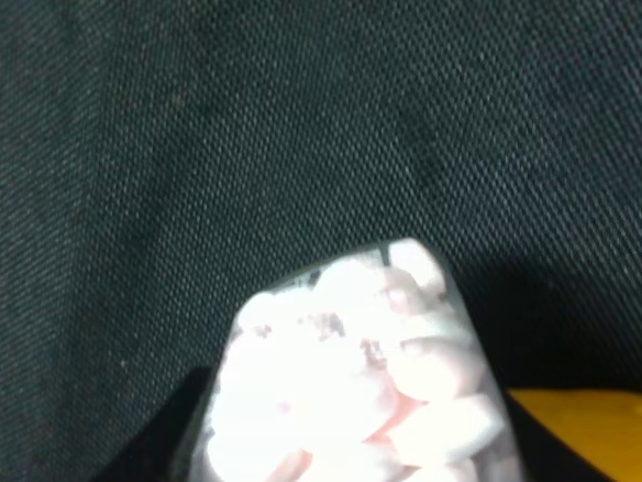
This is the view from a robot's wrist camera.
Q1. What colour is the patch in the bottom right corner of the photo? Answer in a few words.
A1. Yellow-orange

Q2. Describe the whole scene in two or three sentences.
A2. A brightly lit cluster of white, rounded lumps, seemingly behind a clear covering, sits at the bottom centre of a blurry close-up. Behind it is dark woven fabric that fills most of the view. Part of a yellow-orange item shows in the bottom right corner.

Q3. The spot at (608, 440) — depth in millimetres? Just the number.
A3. 145

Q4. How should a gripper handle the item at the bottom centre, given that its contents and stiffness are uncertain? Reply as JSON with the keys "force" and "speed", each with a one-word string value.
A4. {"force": "gentle", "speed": "slow"}

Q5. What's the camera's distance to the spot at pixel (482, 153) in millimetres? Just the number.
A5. 169

